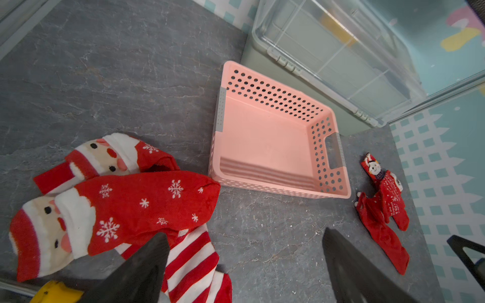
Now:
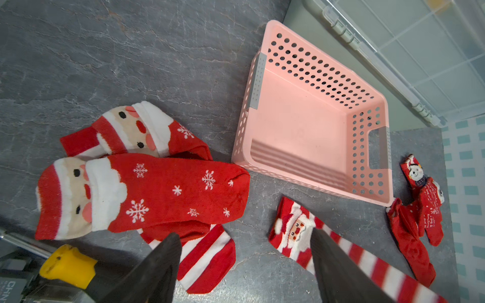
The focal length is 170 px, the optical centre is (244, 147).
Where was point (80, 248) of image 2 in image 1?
[66, 282]
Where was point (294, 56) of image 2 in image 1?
[251, 85]
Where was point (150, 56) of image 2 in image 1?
[126, 99]
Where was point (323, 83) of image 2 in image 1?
[281, 104]
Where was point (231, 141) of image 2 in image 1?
[206, 162]
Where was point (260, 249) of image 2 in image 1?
[244, 258]
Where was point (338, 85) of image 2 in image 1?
[293, 103]
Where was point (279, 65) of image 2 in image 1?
[241, 94]
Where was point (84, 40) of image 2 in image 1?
[65, 92]
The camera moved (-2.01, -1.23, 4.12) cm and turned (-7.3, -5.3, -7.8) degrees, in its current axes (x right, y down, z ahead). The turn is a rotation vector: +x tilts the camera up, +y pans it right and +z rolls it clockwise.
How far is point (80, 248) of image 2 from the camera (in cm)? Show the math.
Same point in image 1: (66, 282)
Lens distortion: small, but non-square pixels can throw off triangulation
Depth ~ 18.4 cm
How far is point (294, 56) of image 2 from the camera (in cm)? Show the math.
Same point in image 1: (251, 85)
Lens distortion: small, but non-square pixels can throw off triangulation
Depth ~ 30.0 cm
